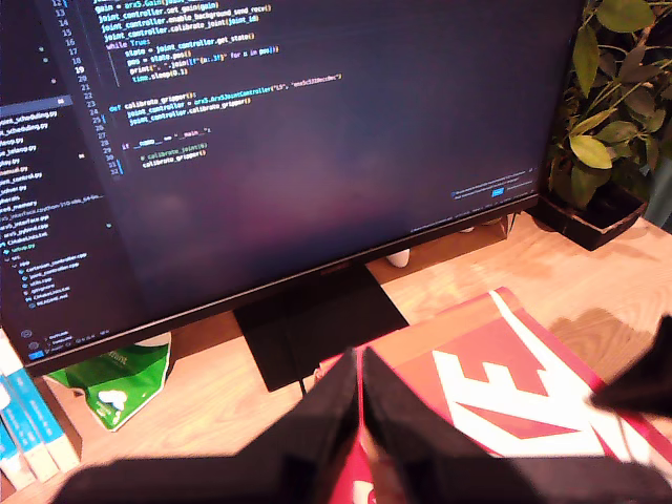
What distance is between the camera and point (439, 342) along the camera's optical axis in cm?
42.7

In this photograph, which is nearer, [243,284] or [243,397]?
[243,284]

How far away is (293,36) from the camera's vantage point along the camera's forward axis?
33.5cm

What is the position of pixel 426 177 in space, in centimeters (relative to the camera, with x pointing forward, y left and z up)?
(47.1, -7.8, 8.3)

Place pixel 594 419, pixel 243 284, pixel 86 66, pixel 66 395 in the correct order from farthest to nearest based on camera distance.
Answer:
pixel 66 395, pixel 243 284, pixel 594 419, pixel 86 66

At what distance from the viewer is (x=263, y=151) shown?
14.65 inches

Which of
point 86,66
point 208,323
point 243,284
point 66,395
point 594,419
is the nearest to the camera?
point 86,66

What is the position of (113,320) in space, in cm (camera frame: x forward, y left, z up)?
(39.5, 19.3, -4.9)

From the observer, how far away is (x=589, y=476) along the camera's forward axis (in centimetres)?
5.4

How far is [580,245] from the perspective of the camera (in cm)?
69.8

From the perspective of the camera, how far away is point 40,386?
1.591ft

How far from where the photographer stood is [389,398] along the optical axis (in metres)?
0.100

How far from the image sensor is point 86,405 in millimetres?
489

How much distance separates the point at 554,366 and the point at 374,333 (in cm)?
21.0

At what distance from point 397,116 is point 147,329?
0.286m

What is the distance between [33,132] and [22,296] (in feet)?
0.412

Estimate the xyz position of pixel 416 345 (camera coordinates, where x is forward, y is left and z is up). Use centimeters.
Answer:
(42.1, -6.1, -7.5)

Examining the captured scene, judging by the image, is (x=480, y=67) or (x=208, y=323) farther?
(x=208, y=323)

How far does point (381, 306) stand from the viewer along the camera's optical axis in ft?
1.952

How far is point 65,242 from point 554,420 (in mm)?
392

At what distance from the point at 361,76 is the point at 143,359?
365 mm

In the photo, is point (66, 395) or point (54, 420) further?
point (66, 395)

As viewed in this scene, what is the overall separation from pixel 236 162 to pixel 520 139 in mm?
304
